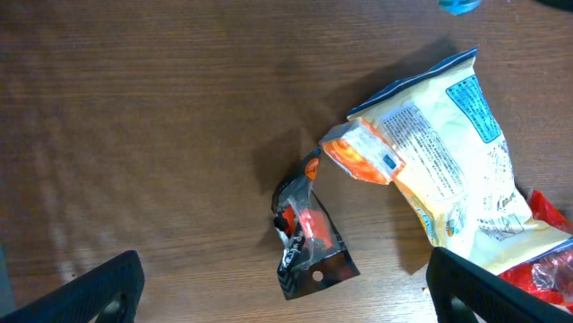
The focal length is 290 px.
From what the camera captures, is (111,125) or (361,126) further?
(111,125)

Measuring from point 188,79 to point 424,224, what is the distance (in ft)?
0.85

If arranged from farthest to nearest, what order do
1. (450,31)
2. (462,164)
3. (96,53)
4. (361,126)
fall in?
(450,31)
(96,53)
(462,164)
(361,126)

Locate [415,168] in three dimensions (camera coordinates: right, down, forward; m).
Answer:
(0.111, 0.005, 0.250)

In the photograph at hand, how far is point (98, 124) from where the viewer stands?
274 millimetres

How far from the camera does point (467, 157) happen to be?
0.24m

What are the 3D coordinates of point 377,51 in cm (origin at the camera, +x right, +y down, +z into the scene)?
(8.9, -10.9, 28.5)

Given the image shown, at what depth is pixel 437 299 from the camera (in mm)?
90

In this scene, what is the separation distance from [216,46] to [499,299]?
0.28 metres

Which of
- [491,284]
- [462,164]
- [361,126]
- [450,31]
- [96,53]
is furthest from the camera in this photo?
[450,31]

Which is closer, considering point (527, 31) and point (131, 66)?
point (131, 66)

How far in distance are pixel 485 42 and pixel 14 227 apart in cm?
50.0

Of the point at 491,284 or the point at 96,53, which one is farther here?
the point at 96,53

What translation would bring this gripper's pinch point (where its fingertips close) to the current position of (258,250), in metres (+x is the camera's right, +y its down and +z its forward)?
(-0.028, 0.057, 0.202)

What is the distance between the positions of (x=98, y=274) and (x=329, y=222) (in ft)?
0.74

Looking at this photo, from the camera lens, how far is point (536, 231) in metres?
0.26

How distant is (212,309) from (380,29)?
32.9cm

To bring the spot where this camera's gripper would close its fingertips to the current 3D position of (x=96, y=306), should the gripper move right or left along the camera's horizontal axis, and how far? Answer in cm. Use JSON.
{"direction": "left", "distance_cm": 4.7}

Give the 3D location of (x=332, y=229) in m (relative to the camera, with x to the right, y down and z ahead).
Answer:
(0.045, 0.066, 0.288)

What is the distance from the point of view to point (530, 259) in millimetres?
254

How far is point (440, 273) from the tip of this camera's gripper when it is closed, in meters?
0.05

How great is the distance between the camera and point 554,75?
30.0cm

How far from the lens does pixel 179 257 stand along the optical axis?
29.2 centimetres

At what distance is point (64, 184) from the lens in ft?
0.91

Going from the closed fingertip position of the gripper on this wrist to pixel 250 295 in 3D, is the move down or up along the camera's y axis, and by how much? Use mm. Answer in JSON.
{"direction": "down", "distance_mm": 105}

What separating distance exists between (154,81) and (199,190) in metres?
0.11

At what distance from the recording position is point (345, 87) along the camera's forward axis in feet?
0.94
